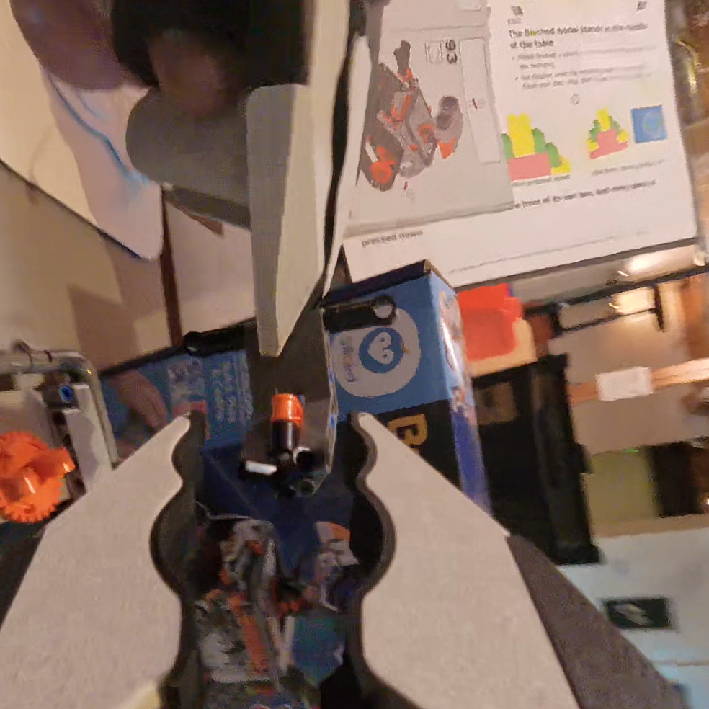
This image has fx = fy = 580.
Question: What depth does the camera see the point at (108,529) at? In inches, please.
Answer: Close to 3 in.

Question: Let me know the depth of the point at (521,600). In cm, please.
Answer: Its depth is about 8 cm.

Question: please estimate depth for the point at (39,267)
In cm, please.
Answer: 35 cm from the camera.

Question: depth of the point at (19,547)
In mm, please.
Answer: The point at (19,547) sits about 79 mm away.

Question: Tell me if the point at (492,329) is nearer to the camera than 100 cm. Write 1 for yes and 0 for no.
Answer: 0

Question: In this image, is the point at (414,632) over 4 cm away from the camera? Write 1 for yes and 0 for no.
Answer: 1

